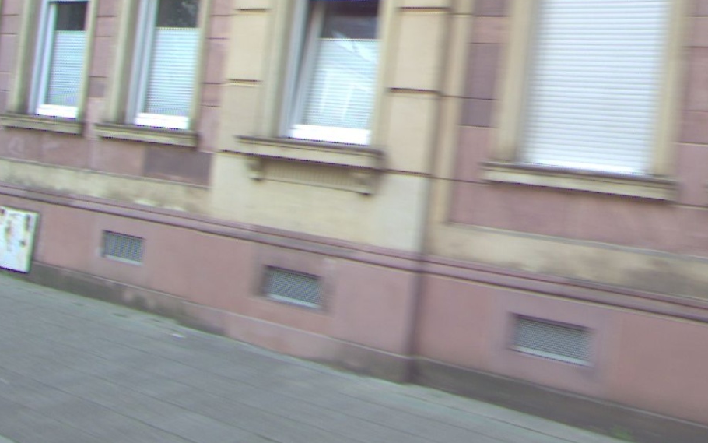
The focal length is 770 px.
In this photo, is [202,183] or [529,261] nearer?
[529,261]

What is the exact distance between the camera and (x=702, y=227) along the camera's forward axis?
4.59 metres

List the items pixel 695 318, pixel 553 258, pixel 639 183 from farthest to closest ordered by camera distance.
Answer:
pixel 553 258, pixel 639 183, pixel 695 318

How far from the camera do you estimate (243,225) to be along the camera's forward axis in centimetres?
686

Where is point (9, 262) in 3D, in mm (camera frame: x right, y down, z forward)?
(-3483, 407, 8906)

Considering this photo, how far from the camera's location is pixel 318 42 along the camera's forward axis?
6.93 metres

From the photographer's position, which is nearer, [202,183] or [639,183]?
[639,183]

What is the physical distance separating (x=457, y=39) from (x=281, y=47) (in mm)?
1690

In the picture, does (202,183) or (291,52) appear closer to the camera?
(291,52)

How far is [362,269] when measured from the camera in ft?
19.6

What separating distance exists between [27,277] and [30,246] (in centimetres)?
31

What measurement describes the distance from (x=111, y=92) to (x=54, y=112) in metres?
1.27

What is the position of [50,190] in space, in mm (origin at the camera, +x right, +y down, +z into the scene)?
(-3062, -320, 8785)

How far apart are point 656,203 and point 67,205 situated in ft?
19.9

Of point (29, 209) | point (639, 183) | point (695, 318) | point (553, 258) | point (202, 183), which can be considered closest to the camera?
point (695, 318)

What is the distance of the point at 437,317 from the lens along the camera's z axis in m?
5.64

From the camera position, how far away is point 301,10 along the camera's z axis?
22.3 feet

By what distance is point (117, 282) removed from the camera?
26.0 ft

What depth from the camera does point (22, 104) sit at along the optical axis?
933 centimetres

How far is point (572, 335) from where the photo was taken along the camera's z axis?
5.05 m

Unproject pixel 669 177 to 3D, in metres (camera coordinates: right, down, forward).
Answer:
(2.03, -0.28, 4.69)

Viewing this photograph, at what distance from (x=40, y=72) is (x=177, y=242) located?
3231 millimetres

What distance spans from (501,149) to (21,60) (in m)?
6.13
